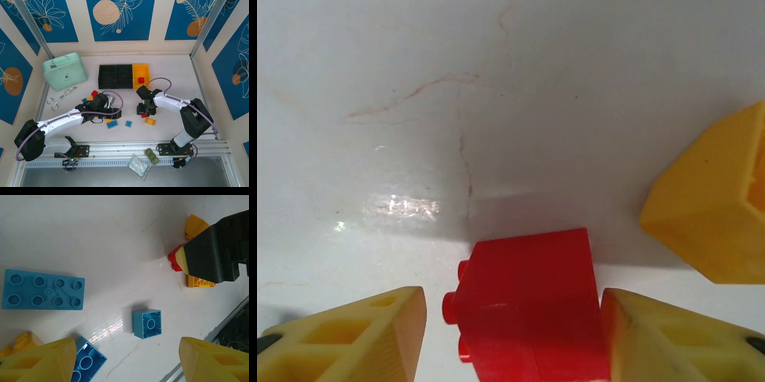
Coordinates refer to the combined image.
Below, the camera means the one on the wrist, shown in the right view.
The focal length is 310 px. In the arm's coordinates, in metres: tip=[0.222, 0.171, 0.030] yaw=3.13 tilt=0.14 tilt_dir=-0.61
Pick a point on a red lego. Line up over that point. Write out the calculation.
Red lego: at (530, 306)
Spot straight below the gripper: (513, 302)
Error right in the picture ≈ 0.006 m
Error up in the picture ≈ 0.010 m
Picture right, in the arm's axes = (cos(yaw), sin(yaw)) = (cos(3.13), sin(3.13)) = (-1.000, 0.012)
Picture up, in the arm's axes = (-sin(yaw), cos(yaw)) = (-0.012, -1.000)
Move = error right × picture right + error up × picture up = 0.006 × (-1.000, 0.012) + 0.010 × (-0.012, -1.000) = (-0.006, -0.010) m
Target = tip + move = (0.222, 0.171) + (-0.006, -0.010) = (0.216, 0.161) m
Length of the move = √((-0.006)² + (-0.010)²) = 0.012 m
Lined up already (within 0.02 m)? 0.012 < 0.02, so yes
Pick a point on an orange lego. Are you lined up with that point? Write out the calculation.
Orange lego: at (717, 207)
Spot straight below the gripper: (513, 302)
Error right in the picture ≈ 0.045 m
Error up in the picture ≈ 0.039 m
Picture right, in the arm's axes = (cos(yaw), sin(yaw)) = (cos(3.13), sin(3.13)) = (-1.000, 0.012)
Picture up, in the arm's axes = (-sin(yaw), cos(yaw)) = (-0.012, -1.000)
Move = error right × picture right + error up × picture up = 0.045 × (-1.000, 0.012) + 0.039 × (-0.012, -1.000) = (-0.045, -0.038) m
Target = tip + move = (0.222, 0.171) + (-0.045, -0.038) = (0.177, 0.133) m
Length of the move = √((-0.045)² + (-0.038)²) = 0.059 m
Lined up (within 0.02 m)? 0.059 ≥ 0.02, so no
